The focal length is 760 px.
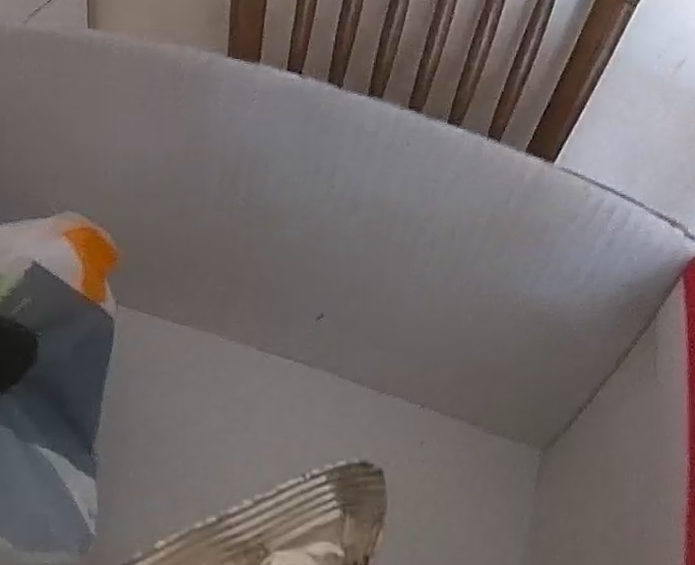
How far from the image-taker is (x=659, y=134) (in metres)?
0.948

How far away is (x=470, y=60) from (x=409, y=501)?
768mm

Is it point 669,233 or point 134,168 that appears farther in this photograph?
point 134,168

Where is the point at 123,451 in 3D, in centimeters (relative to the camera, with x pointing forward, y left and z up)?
(22.7, 7.1, -5.3)

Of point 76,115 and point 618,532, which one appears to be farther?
point 76,115

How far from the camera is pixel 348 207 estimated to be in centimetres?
21.3

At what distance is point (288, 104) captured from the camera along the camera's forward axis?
194 millimetres

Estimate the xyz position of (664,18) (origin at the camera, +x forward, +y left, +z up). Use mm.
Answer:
(842, -398, 341)

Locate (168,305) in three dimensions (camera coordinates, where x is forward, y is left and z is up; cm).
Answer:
(25.8, 6.2, -0.7)

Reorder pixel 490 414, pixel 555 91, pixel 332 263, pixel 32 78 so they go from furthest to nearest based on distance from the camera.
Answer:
1. pixel 555 91
2. pixel 490 414
3. pixel 332 263
4. pixel 32 78

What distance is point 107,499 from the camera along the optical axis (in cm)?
21.6

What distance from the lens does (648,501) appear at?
0.167 m

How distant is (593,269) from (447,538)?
0.323ft

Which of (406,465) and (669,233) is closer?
(669,233)

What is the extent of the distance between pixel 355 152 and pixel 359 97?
16mm

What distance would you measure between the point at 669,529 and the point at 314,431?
0.424 feet

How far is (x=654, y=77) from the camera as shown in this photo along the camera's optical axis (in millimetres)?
897

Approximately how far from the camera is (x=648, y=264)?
19.8cm

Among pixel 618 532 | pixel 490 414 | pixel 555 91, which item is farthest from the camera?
pixel 555 91

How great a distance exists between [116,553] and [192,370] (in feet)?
0.233

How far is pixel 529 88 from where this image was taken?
91.9 cm

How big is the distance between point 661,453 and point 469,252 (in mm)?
76

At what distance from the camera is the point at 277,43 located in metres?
0.918
